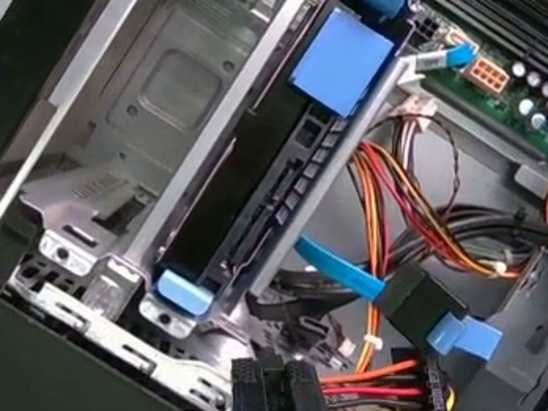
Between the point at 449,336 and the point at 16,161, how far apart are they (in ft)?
0.396

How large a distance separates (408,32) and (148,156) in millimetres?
180

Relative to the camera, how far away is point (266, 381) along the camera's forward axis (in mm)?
142

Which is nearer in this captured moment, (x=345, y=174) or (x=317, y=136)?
(x=317, y=136)

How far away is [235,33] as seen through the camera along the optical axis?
32.9cm

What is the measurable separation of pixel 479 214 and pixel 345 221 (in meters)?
0.073

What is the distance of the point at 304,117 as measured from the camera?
7.37 inches

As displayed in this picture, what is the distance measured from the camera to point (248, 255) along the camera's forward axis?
0.644 feet

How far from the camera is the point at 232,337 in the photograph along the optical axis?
8.82 inches

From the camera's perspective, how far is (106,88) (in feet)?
1.070

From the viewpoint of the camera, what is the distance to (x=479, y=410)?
1.091 feet

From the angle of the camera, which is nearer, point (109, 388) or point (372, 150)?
point (109, 388)

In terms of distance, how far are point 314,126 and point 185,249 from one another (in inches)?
2.14

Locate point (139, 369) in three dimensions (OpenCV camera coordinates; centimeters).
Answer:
(-3.8, 4.6, 17.9)

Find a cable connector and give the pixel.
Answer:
(436, 392)

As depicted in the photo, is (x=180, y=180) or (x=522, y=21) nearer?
(x=180, y=180)

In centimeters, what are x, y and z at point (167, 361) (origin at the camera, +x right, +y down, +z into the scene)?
(-3.0, 4.4, 17.9)

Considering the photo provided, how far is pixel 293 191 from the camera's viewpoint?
197 mm
